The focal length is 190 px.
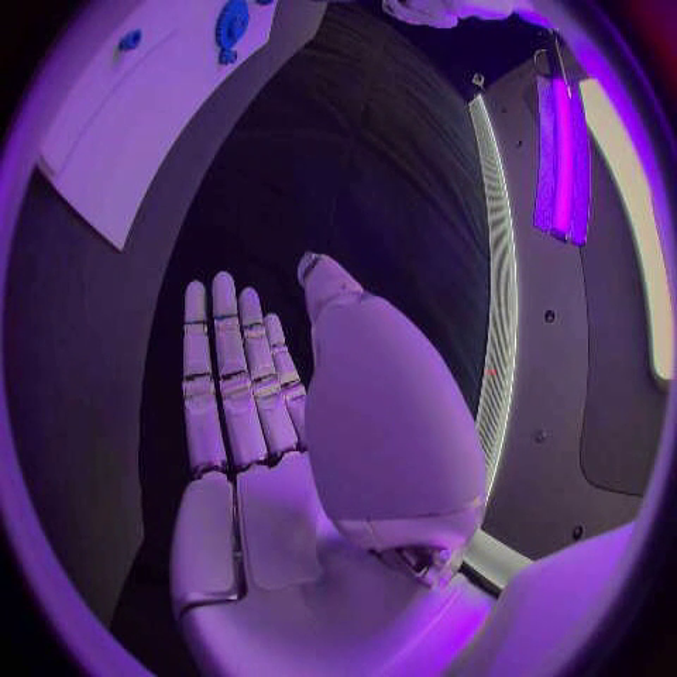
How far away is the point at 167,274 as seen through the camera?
0.232m

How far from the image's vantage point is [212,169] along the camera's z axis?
26.0 centimetres

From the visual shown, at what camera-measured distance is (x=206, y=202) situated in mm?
262
